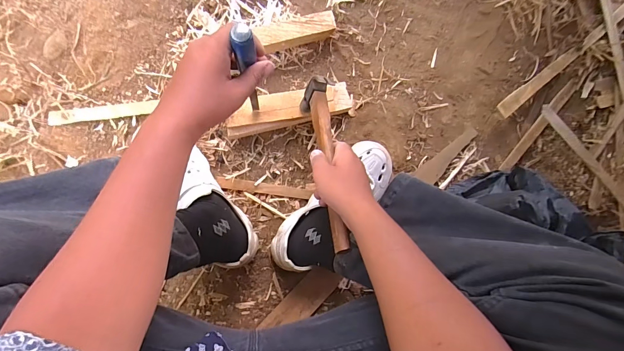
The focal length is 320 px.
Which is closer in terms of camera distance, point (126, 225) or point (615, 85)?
point (126, 225)

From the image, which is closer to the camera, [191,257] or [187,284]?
[191,257]

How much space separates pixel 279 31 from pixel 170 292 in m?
0.502

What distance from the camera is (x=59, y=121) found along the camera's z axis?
0.523 m

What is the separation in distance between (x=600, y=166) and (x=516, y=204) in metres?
0.347

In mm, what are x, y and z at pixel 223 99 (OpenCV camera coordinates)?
(-93, -80, 341)

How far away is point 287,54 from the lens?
62.3 cm

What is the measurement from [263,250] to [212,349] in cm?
28.8

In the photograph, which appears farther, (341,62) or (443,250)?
(341,62)

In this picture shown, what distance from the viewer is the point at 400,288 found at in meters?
0.304

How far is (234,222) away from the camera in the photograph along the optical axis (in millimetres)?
517

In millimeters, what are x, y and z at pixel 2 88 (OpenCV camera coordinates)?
(-482, -136, 505)

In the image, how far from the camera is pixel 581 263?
12.00 inches

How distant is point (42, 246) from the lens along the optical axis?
0.946 feet

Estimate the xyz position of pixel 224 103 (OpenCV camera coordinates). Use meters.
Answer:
(-0.092, -0.076, 0.343)

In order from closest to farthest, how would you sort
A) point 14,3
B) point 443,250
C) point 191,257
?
1. point 443,250
2. point 191,257
3. point 14,3

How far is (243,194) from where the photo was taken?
604mm

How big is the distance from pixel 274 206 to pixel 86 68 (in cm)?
39.5

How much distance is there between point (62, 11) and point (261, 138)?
1.263ft

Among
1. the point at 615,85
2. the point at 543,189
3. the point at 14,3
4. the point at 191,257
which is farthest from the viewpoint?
the point at 615,85

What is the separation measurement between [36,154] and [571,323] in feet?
2.359

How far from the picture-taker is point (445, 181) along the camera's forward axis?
2.184 feet

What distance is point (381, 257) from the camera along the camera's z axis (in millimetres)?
328
